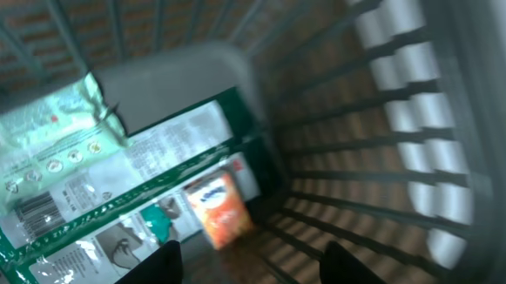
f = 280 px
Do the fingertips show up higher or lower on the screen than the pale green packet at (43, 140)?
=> lower
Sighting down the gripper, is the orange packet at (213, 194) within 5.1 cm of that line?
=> no
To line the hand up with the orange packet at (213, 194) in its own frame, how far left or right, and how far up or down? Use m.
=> 0.039 m left and 0.100 m down
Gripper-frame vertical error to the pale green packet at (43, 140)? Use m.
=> 0.029 m down
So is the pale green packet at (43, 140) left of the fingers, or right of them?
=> left
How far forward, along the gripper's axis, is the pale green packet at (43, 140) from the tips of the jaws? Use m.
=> 0.170 m
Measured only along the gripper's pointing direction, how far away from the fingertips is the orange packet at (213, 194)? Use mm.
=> 188 mm
